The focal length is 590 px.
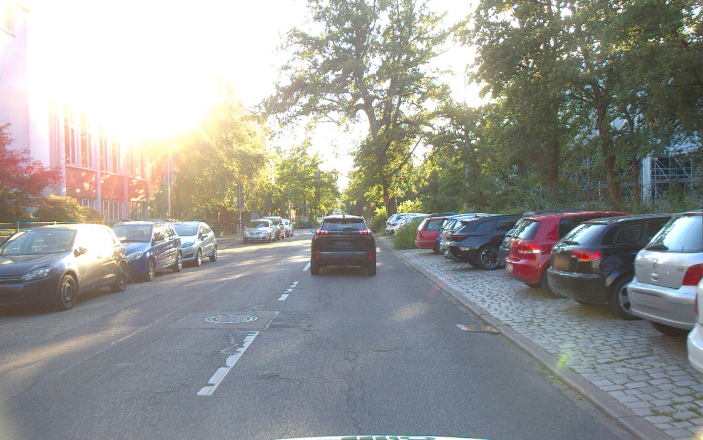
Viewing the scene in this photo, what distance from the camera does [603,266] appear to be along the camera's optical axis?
27.6 feet

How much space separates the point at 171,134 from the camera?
4321 centimetres

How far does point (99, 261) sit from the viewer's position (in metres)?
11.9

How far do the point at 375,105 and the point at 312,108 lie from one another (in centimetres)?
506

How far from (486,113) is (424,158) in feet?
29.4

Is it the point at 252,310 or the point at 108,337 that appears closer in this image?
the point at 108,337

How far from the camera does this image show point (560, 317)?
886cm

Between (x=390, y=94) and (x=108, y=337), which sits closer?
(x=108, y=337)

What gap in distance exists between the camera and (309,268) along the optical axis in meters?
17.4

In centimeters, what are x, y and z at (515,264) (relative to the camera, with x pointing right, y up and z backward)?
(303, -87, -1129)

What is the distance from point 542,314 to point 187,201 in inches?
1448

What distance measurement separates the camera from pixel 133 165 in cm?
4277

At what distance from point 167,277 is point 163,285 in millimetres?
2000

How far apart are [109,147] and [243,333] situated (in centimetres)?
3440

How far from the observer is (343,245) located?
14927 mm

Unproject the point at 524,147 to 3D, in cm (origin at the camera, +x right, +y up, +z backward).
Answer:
(675, 265, -2379)

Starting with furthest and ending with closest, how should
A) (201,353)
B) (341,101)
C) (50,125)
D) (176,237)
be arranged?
1. (341,101)
2. (50,125)
3. (176,237)
4. (201,353)

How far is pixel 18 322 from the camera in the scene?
8956 mm

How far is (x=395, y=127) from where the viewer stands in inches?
1829

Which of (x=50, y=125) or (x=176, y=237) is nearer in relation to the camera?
(x=176, y=237)

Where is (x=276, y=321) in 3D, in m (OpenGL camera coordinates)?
(-1.16, -1.43, -8.50)

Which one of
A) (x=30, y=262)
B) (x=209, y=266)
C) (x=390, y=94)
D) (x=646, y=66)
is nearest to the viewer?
(x=30, y=262)

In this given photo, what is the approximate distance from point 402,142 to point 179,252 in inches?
1316
